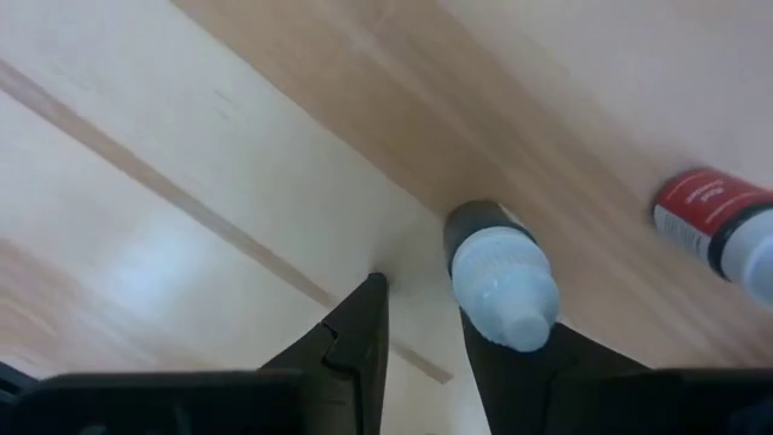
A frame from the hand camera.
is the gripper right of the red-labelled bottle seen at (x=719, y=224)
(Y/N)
N
